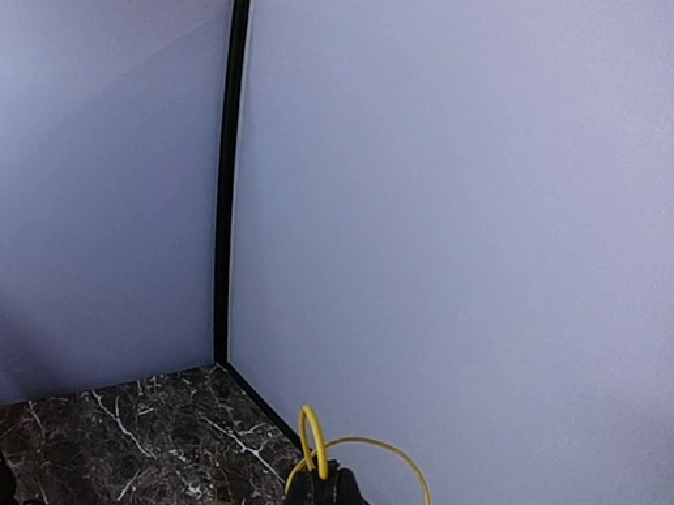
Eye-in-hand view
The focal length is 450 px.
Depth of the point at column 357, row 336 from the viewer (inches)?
29.5 inches
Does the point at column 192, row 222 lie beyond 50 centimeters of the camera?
yep
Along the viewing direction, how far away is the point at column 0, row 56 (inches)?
25.7 inches
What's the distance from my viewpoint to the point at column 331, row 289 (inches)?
31.3 inches
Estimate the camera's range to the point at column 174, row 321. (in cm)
109.3 centimeters
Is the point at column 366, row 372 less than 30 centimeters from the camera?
nope
